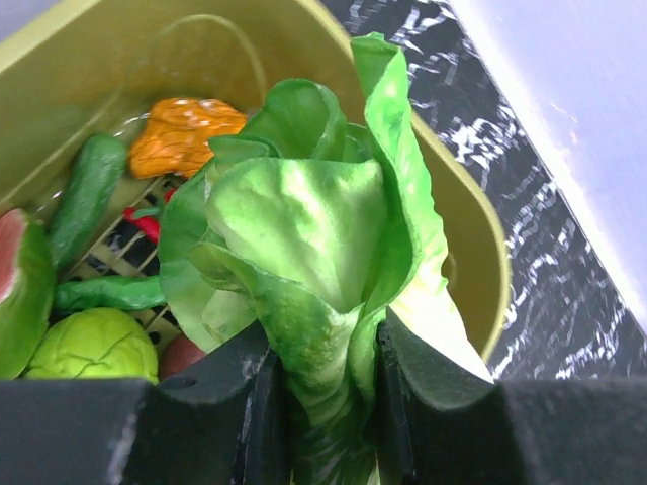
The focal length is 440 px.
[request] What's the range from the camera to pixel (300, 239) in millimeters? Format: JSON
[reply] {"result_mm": 95}
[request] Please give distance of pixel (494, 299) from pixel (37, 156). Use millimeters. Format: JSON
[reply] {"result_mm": 280}
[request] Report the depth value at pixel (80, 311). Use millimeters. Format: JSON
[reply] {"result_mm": 273}
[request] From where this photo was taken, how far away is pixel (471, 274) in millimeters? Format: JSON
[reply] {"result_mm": 289}
